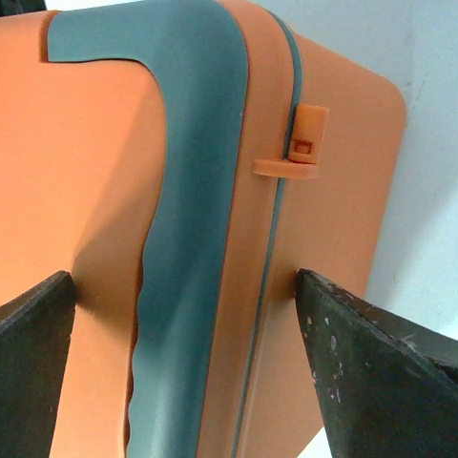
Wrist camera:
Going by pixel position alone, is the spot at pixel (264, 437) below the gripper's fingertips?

yes

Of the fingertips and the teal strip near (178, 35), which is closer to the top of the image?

the teal strip near (178, 35)

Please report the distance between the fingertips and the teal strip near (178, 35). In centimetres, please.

8.2

